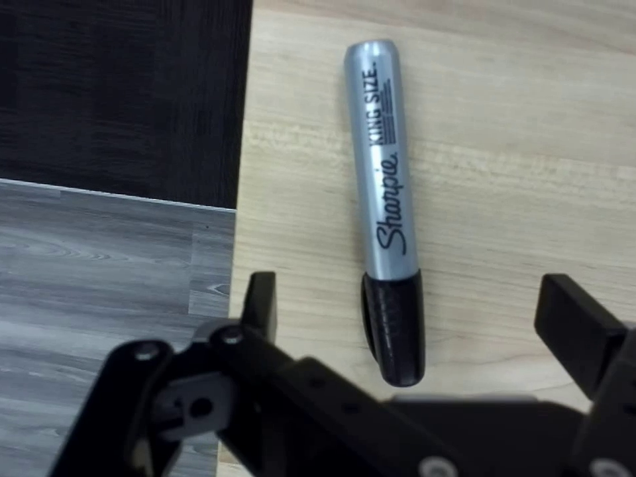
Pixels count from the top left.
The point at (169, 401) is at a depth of 4.2 inches.
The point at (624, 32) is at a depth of 7.3 inches.
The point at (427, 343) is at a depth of 8.7 inches.
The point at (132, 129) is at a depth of 39.9 inches.
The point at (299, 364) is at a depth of 3.8 inches.
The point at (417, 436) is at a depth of 3.0 inches.
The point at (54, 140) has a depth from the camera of 40.3 inches.
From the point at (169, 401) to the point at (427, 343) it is 5.6 inches.
